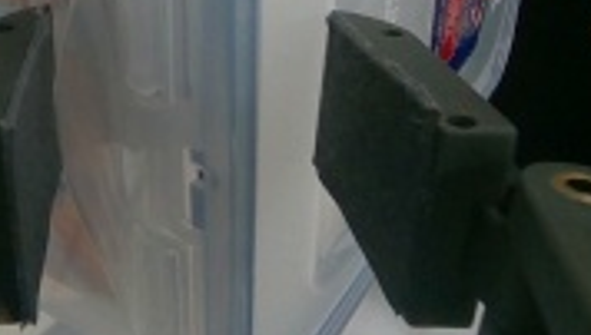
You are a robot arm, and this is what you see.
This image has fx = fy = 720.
(1) Which sits further from the lens, the point at (469, 257) or the point at (121, 91)?
Solution: The point at (121, 91) is the farther one.
(2) Which sits further from the lens, the point at (436, 137) or the point at (307, 203)?
Solution: The point at (307, 203) is the farther one.
(3) Which sits further from the lens, the point at (287, 51) or the point at (562, 187)?
Solution: The point at (287, 51) is the farther one.
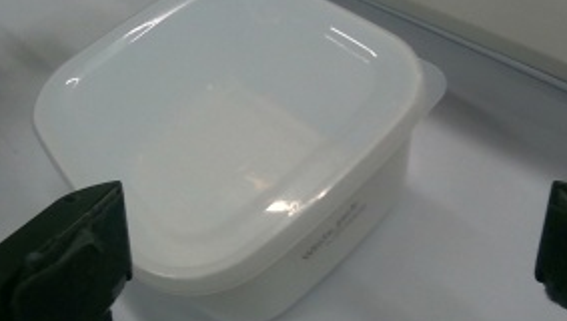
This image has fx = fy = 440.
(4) Which sits further from the lens, the point at (21, 1) or the point at (177, 141)?
Solution: The point at (21, 1) is the farther one.
(5) Which sits further from the lens, the point at (179, 41) or the point at (279, 211)?
Solution: The point at (179, 41) is the farther one.
(6) Which sits further from the lens, the point at (103, 287) or the point at (533, 151)?
Solution: The point at (533, 151) is the farther one.
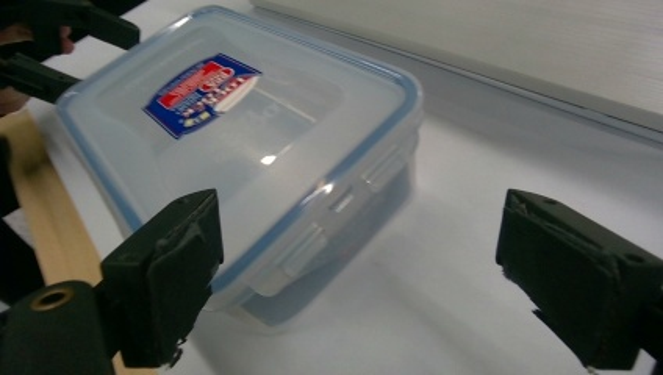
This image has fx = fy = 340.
(7) Which sits further from the lens, the point at (360, 233) or the point at (150, 269)?
Solution: The point at (360, 233) is the farther one.
(8) Which sits further from the lens, the point at (447, 197) or the point at (394, 311)?
Solution: The point at (447, 197) is the farther one.
(9) Which sits further from the lens, the point at (526, 249) or the point at (215, 119)?
Solution: The point at (215, 119) is the farther one.
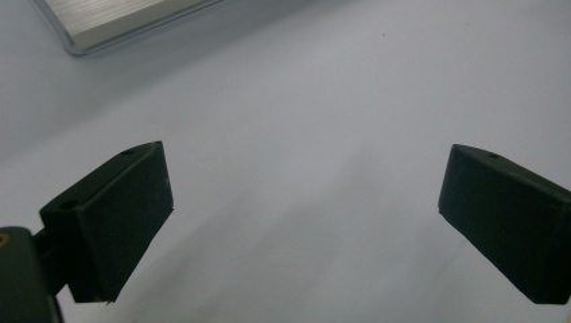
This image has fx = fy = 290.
(10) Which sits further from the lens, the point at (123, 206) or the point at (482, 310)?
Solution: The point at (482, 310) is the farther one.
(11) Which sits further from the lens, the point at (362, 252) or the point at (198, 143)?
Solution: The point at (198, 143) is the farther one.
(12) Which sits further from the lens, the point at (319, 31) or the point at (319, 117)?
Solution: The point at (319, 31) is the farther one.
